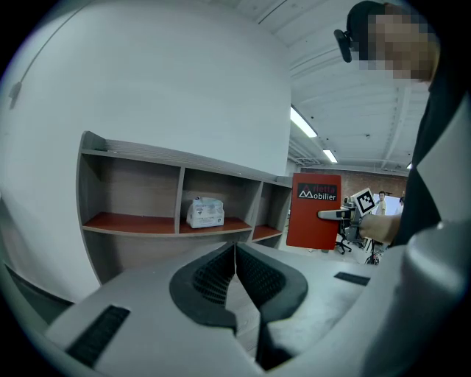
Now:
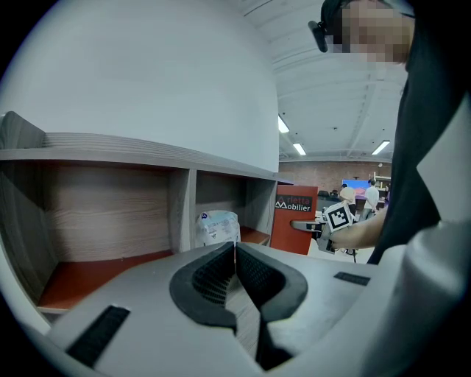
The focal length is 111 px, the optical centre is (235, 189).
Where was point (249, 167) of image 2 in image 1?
[246, 169]
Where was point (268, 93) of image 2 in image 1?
[279, 100]
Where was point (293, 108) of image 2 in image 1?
[321, 112]
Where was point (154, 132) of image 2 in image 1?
[172, 143]
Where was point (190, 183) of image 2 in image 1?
[181, 176]
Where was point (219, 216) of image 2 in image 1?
[209, 201]
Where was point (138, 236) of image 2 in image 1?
[155, 204]
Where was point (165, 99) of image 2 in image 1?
[179, 120]
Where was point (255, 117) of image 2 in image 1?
[259, 125]
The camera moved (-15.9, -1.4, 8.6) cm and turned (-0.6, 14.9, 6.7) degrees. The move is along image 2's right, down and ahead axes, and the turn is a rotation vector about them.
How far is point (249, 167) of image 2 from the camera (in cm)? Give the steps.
Match in image 1: (246, 169)
Lens distortion: small
With the camera's turn undone = (246, 169) rotated by (0.6, -14.9, -6.7) degrees = (214, 168)
Parallax in x = 214 − 249 = -35 px
Pixels from centre = 214 − 235 = -21 px
Depth = (focal length × move right − pixels from centre × move ahead) / parallax = (111 × (-15.9) − (-21) × 8.6) / (-35) = (-1764.9 − (-180.6)) / (-35) = -1584.3 / (-35) = 45.3 cm
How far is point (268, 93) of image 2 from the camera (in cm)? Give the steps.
Match in image 1: (279, 100)
Lens distortion: too large to triangulate
Estimated depth ≈ 59.1 cm
